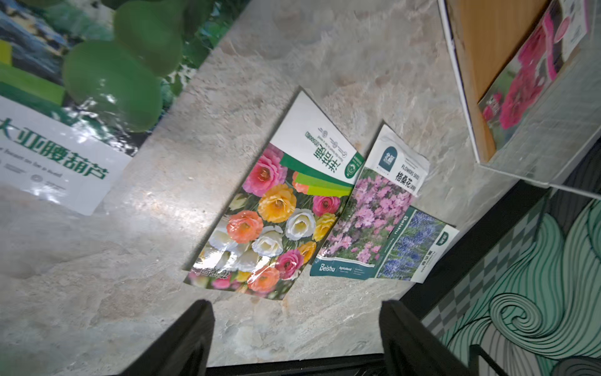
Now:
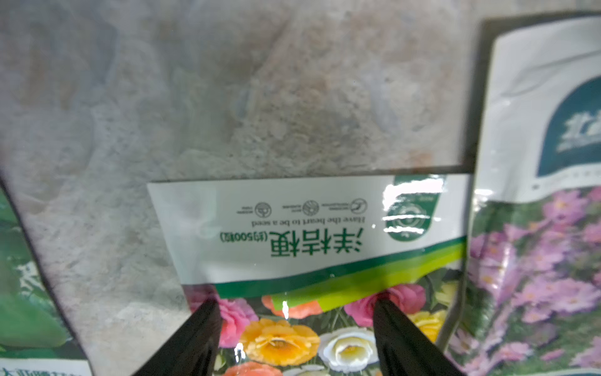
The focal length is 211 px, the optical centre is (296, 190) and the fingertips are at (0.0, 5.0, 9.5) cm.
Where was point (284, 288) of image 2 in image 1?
[304, 172]
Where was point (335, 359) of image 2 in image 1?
[291, 228]
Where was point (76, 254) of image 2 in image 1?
[220, 86]
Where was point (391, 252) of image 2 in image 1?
[341, 179]
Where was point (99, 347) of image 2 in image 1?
[155, 151]
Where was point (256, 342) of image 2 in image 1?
[269, 199]
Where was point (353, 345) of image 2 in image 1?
[303, 222]
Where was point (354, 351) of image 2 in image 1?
[301, 226]
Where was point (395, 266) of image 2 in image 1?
[338, 186]
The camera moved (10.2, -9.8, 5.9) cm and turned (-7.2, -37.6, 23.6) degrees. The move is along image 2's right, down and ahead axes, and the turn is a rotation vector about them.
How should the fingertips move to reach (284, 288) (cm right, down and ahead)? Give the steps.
Match in image 1: (304, 172)
Lens distortion: small
Without the rotation = (304, 172) rotated by (7.2, 37.6, -23.6) degrees = (450, 99)
Disparity in y = 99 − 288 = -189 px
Pixels from centre = 99 − 190 = -91 px
Depth = (focal length × move down − pixels from centre × move ahead) ÷ disparity = (211 × (-9.8) − (-91) × 5.9) ÷ (-189) = (-2067.8 − (-536.9)) ÷ (-189) = -1530.9 ÷ (-189) = 8.1 cm
Right of the camera ≈ -0.5 cm
Down from the camera ≈ 3.5 cm
Offset = (right, down, depth) − fingertips = (-0.5, 3.5, 8.1) − (0.0, 5.0, 9.5) = (-0.5, -1.5, -1.4) cm
If I closed now, would that point be between the fingertips? no
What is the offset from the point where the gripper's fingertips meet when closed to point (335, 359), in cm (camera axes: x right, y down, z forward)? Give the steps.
Match in image 1: (291, 228)
Lens distortion: small
Without the rotation = (291, 228) rotated by (7.2, 37.6, -23.6) degrees = (460, 172)
Disparity in y = 172 − 359 = -187 px
Pixels from centre = 172 − 190 = -18 px
Depth = (focal length × move down − pixels from centre × move ahead) ÷ disparity = (211 × (-9.8) − (-18) × 5.9) ÷ (-187) = (-2067.8 − (-106.2)) ÷ (-187) = -1961.6 ÷ (-187) = 10.5 cm
Right of the camera ≈ 1.9 cm
Down from the camera ≈ 7.9 cm
Offset = (right, down, depth) − fingertips = (1.9, 7.9, 10.5) − (0.0, 5.0, 9.5) = (1.9, 2.9, 1.0) cm
If I closed now, would that point be between the fingertips? no
